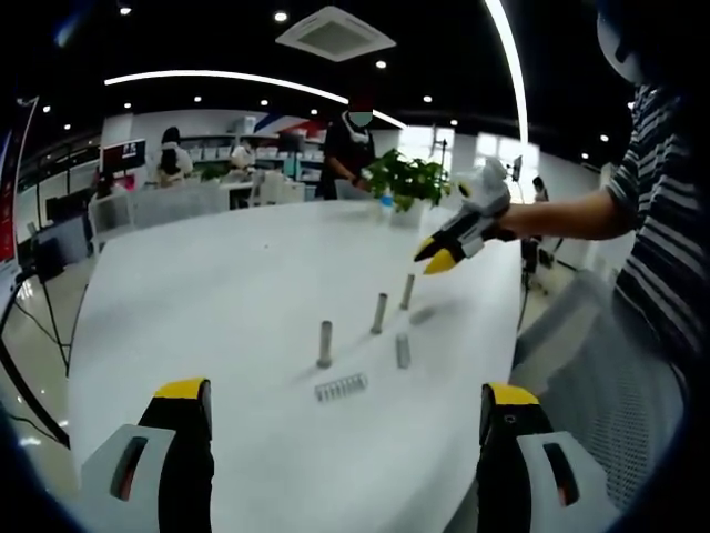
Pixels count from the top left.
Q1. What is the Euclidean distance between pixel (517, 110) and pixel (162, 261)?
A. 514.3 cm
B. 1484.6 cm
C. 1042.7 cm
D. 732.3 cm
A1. A.

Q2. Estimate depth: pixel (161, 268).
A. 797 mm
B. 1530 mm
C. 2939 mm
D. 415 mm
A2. D.

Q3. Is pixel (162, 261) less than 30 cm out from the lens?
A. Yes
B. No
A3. B.

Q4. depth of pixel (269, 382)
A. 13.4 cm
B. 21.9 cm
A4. B.

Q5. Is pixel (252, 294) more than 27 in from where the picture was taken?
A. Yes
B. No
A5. B.

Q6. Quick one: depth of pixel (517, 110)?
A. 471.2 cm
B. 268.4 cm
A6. B.

